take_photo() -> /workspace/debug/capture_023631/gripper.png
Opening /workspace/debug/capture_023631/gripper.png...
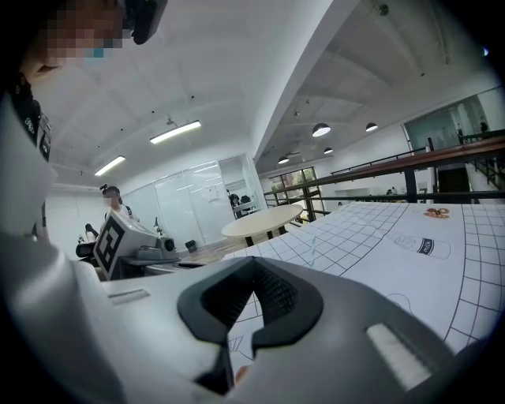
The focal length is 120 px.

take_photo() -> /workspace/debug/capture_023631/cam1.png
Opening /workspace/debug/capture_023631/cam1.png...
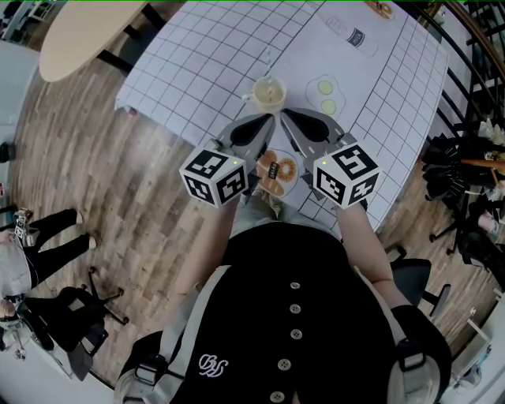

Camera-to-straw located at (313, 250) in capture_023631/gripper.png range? approximately 0.43 m
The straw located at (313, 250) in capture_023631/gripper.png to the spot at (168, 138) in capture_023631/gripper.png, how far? approximately 4.20 m
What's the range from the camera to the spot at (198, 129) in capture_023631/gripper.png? approximately 3.01 m
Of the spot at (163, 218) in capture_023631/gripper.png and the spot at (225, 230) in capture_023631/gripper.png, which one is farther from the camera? the spot at (163, 218) in capture_023631/gripper.png
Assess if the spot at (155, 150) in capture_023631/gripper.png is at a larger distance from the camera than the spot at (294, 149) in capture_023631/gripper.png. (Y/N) N
